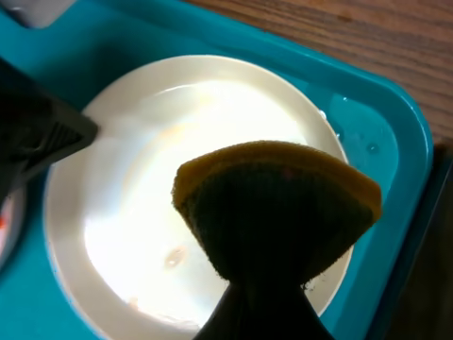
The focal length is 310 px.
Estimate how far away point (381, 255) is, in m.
0.187
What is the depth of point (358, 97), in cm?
19.9
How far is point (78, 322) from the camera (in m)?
0.208
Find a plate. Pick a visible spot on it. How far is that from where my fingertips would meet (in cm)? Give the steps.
Where the fingertips would meet: at (262, 281), depth ≈ 9.5 cm
Plate: at (195, 104), depth ≈ 20.2 cm
Ahead = object depth − fingertip depth = 20.2 − 9.5 = 10.7 cm
Right of the fingertips ≈ -4.4 cm
Down from the fingertips ≈ -7.7 cm
Distance = √(ahead² + right² + down²) = √(10.7² + (-4.4)² + (-7.7)²) = 13.9 cm
